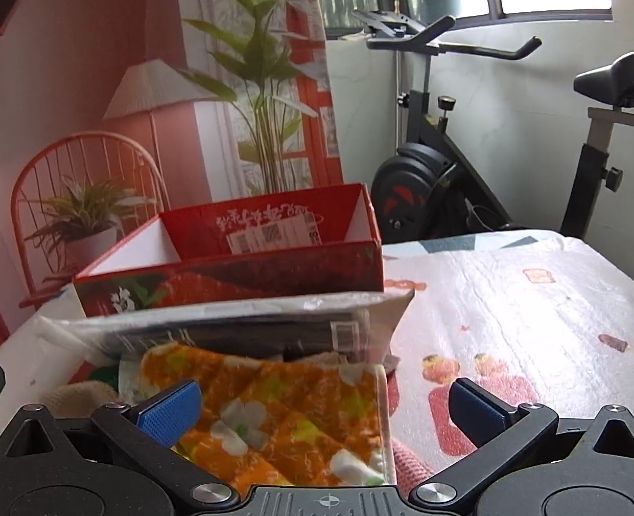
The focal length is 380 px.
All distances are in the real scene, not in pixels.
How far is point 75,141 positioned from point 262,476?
2.877 feet

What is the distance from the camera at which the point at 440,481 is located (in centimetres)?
5.7

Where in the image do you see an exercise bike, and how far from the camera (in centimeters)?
[445,180], 105.5 centimeters

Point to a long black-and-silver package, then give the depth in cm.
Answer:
(241, 326), 25.3 cm

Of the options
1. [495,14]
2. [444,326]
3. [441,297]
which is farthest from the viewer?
[495,14]

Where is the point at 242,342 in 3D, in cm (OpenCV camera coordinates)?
(-5.2, 5.9, 26.1)

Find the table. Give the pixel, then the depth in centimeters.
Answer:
(547,303), 40.0 centimeters

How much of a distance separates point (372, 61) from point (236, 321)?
4.768 ft

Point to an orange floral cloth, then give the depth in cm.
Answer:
[292, 410], 22.0 cm

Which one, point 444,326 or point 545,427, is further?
point 444,326

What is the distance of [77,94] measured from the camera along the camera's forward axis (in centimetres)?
71.7

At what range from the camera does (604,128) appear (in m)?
0.61

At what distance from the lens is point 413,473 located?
0.21 meters

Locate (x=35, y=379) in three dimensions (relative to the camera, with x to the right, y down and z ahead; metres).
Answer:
(-0.382, 0.153, 0.393)

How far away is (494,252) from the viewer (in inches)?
21.75

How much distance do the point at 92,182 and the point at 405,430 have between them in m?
0.87

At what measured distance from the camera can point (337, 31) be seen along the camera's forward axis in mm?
1404

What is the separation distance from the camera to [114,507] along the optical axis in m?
0.04

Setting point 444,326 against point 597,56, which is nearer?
point 444,326

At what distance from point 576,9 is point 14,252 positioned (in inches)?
70.35

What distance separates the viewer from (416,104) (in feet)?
3.58

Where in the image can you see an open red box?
(241,267)
